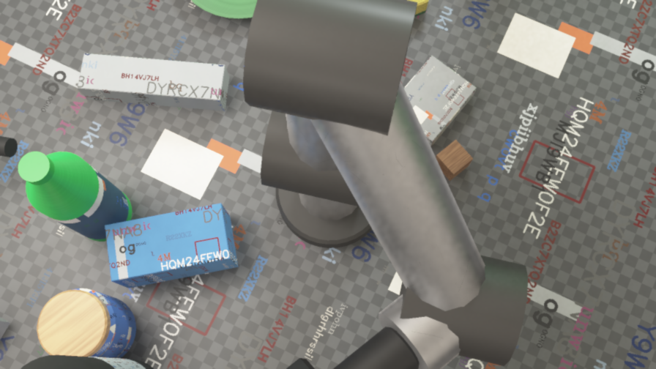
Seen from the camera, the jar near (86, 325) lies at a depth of 76.0 cm.
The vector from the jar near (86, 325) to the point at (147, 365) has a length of 11.0 cm.
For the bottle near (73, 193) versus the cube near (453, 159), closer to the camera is the bottle.
